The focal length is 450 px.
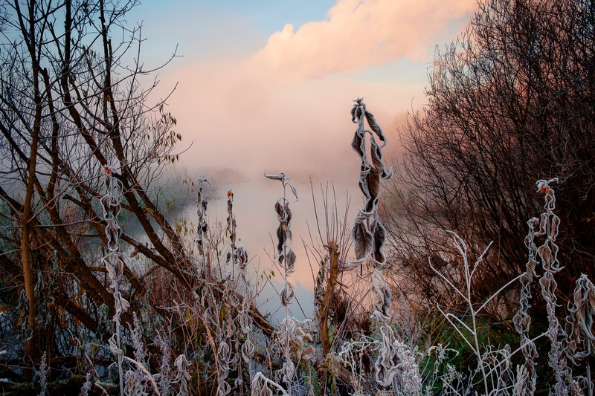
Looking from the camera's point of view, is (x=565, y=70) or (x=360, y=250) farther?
(x=565, y=70)

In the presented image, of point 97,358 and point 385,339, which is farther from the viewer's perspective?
point 97,358

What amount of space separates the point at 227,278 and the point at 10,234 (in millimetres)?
3018

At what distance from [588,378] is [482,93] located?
144 inches

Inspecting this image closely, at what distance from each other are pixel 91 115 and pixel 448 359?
3.87 m

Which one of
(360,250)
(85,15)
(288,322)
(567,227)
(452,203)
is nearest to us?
(360,250)

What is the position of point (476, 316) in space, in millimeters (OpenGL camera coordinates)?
(1879, -1250, -4754)

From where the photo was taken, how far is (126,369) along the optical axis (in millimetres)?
2740

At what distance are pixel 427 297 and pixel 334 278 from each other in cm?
297

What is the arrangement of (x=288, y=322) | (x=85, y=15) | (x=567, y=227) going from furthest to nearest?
(x=567, y=227), (x=85, y=15), (x=288, y=322)

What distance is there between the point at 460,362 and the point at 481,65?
126 inches

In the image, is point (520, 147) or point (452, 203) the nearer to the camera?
point (520, 147)

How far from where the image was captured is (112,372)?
8.86 feet

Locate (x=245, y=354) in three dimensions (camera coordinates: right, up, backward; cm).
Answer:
(-20, -60, -172)

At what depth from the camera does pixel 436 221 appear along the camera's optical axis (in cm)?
565

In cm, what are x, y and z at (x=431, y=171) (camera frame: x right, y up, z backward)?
(173, 34, -584)

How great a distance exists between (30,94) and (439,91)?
4.54 m

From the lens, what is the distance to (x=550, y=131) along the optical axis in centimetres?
427

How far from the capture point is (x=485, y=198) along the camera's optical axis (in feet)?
17.4

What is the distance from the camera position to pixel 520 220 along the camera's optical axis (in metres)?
4.89

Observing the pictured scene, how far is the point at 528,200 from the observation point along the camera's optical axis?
474cm

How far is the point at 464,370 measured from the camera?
458 cm

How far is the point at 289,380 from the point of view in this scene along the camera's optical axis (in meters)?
1.36
